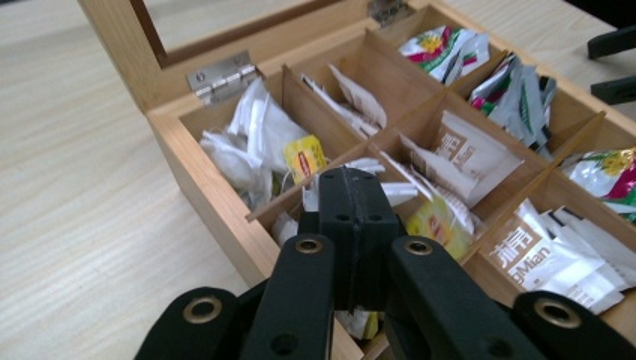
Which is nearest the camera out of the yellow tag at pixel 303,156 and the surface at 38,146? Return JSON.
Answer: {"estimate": "yellow tag at pixel 303,156"}
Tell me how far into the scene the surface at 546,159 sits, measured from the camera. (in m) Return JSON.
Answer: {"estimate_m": 0.17}
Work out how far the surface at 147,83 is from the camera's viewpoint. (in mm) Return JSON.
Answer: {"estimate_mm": 161}
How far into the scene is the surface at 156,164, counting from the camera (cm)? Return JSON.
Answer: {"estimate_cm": 24}
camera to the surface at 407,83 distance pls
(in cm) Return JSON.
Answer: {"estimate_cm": 21}
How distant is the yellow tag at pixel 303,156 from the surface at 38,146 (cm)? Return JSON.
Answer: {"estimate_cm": 21}
